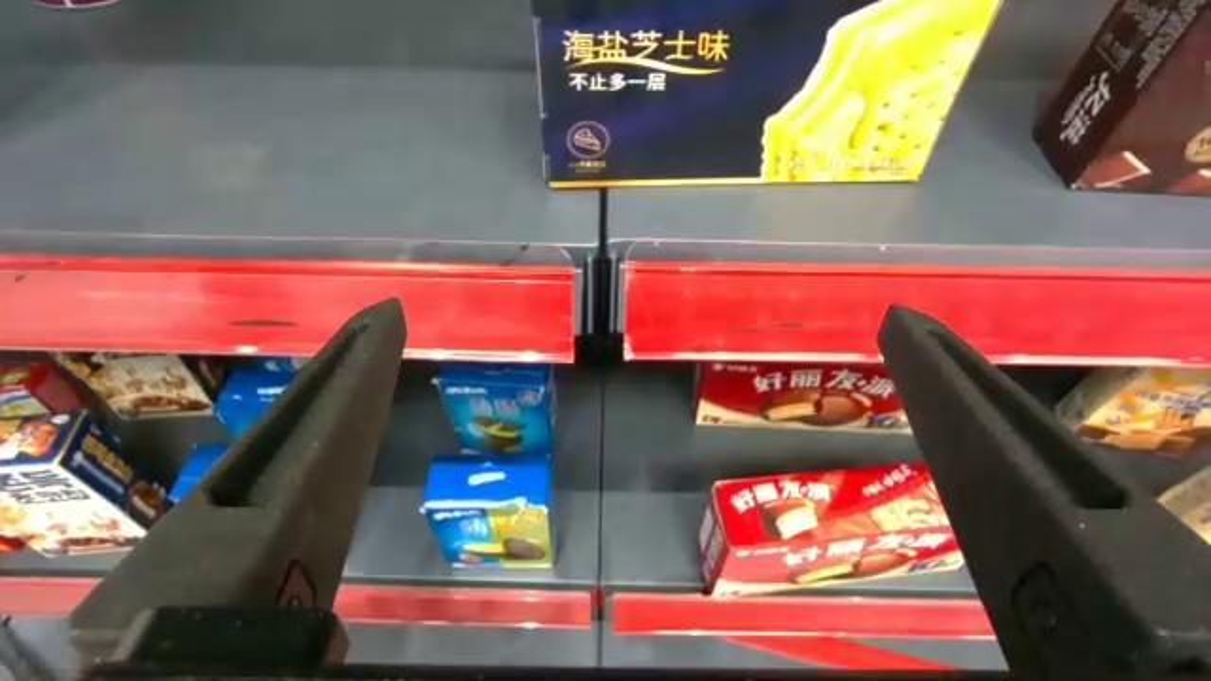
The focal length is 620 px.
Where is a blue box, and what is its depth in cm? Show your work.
Position in the image: (485, 507)
Opposite edges: (422, 511), (549, 511)
Size in pixels = 549 − 422 = 127 px
Physical size ≈ 10.2 cm
Depth = focal length × physical size ÷ size in pixels = 620 × 10.2 ÷ 127 = 49.8 cm
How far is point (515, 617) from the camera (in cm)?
60.5
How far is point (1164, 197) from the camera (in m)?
0.27
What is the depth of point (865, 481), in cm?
52.3
